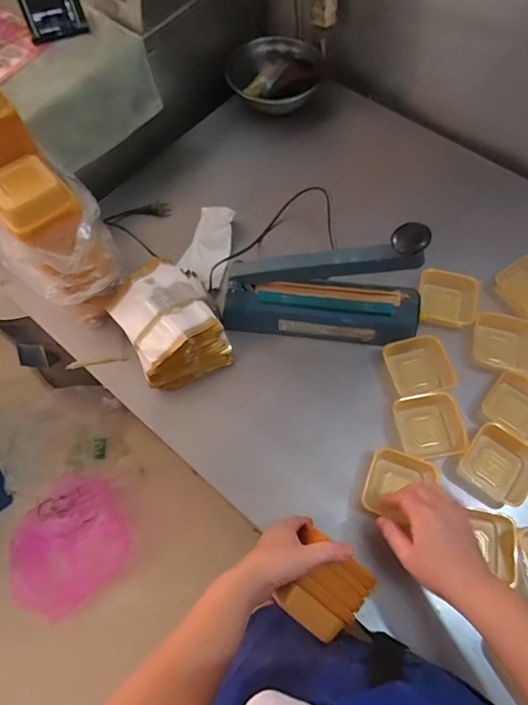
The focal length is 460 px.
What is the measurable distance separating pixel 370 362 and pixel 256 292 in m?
0.214

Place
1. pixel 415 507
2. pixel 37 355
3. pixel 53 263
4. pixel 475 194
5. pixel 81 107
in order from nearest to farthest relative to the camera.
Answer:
pixel 415 507 < pixel 53 263 < pixel 81 107 < pixel 475 194 < pixel 37 355

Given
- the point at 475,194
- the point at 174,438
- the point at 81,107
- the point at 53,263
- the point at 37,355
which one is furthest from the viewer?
the point at 37,355

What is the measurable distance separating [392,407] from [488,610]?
0.277 metres

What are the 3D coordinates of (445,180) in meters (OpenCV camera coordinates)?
(0.365, -0.345, 0.921)

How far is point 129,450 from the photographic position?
143.9cm

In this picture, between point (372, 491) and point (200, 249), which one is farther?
point (200, 249)

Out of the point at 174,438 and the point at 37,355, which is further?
the point at 37,355

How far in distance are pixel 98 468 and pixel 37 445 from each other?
194 mm

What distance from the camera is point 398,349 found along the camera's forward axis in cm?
72.3

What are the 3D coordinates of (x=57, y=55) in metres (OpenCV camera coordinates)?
(-0.354, -0.507, 0.784)

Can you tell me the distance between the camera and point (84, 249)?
0.594 metres

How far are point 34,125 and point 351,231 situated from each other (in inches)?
23.12

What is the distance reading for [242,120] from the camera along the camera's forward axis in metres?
0.964

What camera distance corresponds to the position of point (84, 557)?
1.284 m

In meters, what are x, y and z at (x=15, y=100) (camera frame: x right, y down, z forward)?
(-0.392, -0.397, 0.724)

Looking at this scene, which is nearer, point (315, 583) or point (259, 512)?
point (315, 583)

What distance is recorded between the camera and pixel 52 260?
1.944ft

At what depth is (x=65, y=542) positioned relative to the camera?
50.78 inches

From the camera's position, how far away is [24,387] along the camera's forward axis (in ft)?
5.259

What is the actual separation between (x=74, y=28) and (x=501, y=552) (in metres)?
1.058

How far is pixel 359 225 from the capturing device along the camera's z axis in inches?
36.32

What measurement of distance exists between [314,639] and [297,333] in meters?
0.408
